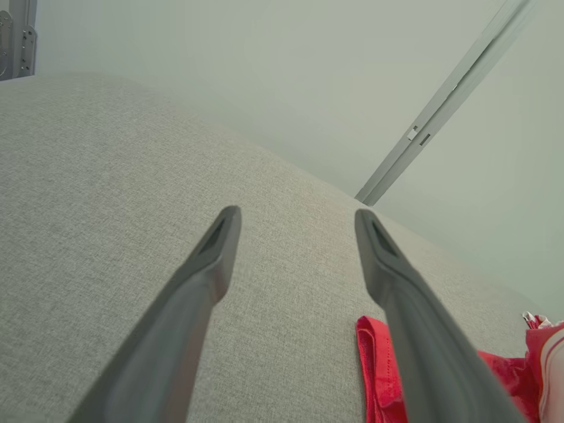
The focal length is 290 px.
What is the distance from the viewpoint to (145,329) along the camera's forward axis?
0.06m

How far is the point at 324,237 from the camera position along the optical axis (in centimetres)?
34.4

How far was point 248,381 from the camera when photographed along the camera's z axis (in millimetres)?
192

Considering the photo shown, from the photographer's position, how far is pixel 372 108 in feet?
2.28

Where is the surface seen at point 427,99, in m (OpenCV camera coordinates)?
(0.350, -0.268, 0.667)

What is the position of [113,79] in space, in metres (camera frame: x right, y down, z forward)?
(-0.241, -0.189, 0.407)

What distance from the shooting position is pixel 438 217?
0.82m

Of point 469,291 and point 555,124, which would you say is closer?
point 469,291

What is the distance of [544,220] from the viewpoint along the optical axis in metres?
0.78

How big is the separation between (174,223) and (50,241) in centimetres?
8.7

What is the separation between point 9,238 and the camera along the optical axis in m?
0.18

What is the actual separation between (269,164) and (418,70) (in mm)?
465

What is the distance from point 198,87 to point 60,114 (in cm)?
45.8

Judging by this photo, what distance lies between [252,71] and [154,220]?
0.54 m

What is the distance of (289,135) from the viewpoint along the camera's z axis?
0.74m

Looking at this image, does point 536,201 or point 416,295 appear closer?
point 416,295
